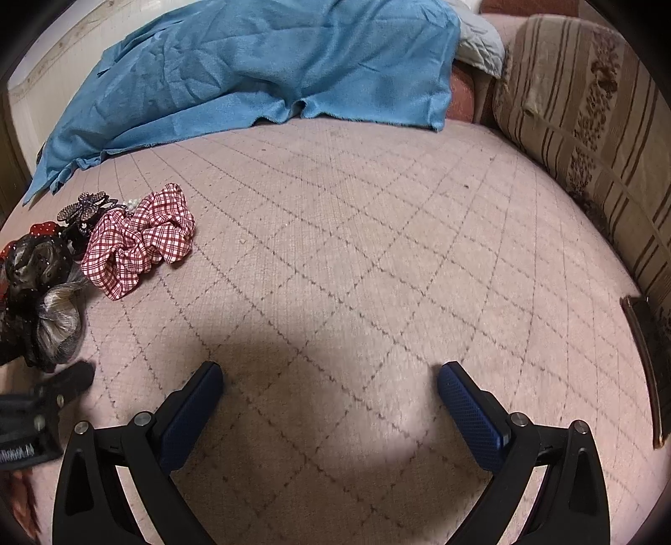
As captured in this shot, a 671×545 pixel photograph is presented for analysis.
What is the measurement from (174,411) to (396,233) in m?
0.15

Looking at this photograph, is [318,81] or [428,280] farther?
[318,81]

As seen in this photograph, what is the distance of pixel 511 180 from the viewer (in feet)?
0.76

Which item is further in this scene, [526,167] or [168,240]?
[526,167]

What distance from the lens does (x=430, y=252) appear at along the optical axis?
153 mm

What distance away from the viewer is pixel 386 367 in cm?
11.0

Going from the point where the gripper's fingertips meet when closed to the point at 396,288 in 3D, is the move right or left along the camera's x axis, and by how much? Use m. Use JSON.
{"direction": "right", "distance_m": 0.034}

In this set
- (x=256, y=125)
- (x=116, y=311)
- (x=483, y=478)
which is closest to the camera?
(x=483, y=478)

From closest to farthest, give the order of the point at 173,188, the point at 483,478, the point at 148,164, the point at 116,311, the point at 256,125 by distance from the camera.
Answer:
the point at 483,478 < the point at 116,311 < the point at 173,188 < the point at 148,164 < the point at 256,125

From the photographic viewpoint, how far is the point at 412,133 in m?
0.28

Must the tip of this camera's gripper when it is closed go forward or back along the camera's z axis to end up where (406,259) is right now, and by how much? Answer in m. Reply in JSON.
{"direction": "forward", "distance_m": 0.020}

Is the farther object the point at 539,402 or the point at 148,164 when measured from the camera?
the point at 148,164

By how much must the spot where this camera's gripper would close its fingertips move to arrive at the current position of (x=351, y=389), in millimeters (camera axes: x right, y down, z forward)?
(8, 6, -25)

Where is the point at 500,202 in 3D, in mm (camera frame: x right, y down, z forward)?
(160, -82, 195)

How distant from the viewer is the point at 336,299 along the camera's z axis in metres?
0.13

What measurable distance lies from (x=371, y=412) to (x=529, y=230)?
20.3 cm

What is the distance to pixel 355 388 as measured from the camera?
0.10m

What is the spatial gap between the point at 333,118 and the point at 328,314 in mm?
326

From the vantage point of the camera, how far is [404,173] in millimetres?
212

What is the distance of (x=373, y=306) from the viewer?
0.425 feet

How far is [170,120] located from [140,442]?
47.4cm

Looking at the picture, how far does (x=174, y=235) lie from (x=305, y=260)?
8.5 centimetres

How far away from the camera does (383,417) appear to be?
0.315 ft

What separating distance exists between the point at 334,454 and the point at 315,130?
0.33 m

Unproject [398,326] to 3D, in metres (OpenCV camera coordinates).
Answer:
(0.033, 0.018, 0.122)

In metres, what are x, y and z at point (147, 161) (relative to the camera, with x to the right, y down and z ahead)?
(-0.260, -0.182, 0.261)

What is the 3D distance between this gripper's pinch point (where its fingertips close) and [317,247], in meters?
0.07
